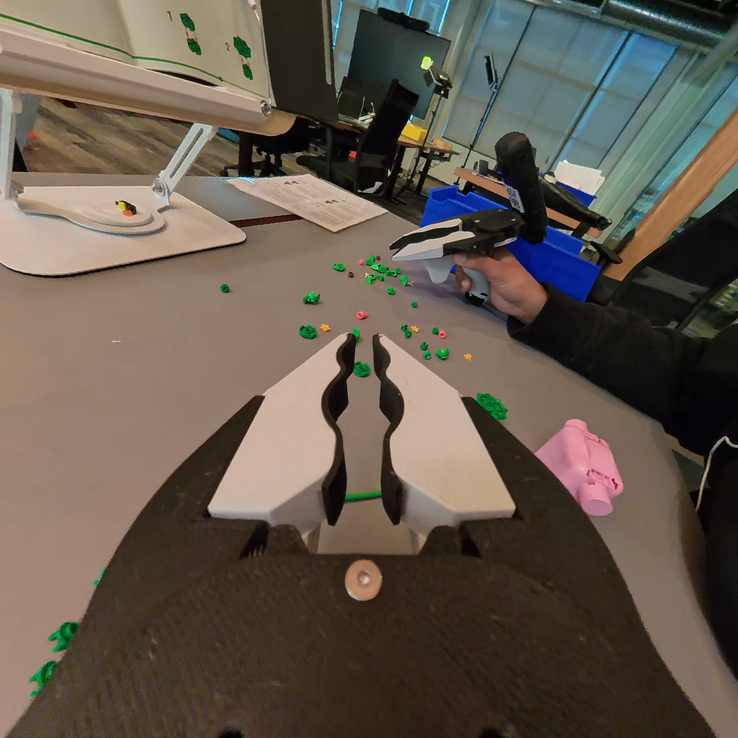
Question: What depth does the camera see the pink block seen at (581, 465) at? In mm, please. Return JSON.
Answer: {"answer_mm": 200}

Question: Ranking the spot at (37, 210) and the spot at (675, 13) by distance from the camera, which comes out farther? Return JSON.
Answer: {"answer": "spot at (675, 13)"}

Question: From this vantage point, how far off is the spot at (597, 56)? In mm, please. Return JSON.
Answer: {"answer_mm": 4867}

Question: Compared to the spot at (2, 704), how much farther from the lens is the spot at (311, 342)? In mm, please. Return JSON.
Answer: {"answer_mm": 186}

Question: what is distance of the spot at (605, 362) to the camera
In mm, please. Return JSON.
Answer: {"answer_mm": 380}

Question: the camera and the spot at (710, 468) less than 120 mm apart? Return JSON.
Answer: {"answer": false}

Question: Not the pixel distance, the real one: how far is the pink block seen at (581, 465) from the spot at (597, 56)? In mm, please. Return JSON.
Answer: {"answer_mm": 7647}

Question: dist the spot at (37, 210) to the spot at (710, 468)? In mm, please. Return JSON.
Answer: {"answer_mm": 688}

